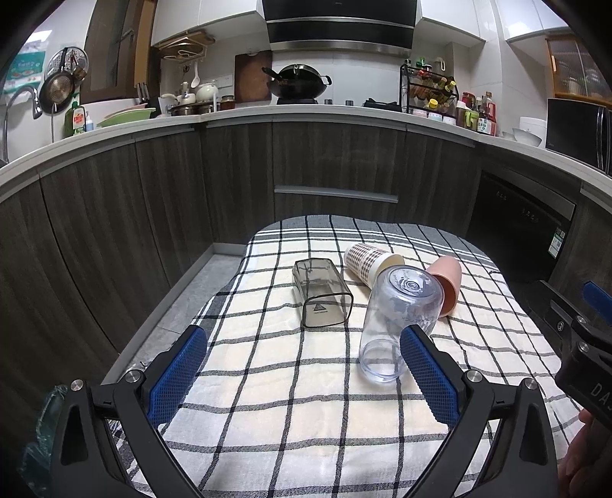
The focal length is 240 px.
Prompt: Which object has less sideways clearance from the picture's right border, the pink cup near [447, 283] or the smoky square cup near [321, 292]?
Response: The pink cup

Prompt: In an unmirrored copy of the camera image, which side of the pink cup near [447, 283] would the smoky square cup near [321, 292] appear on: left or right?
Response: Left

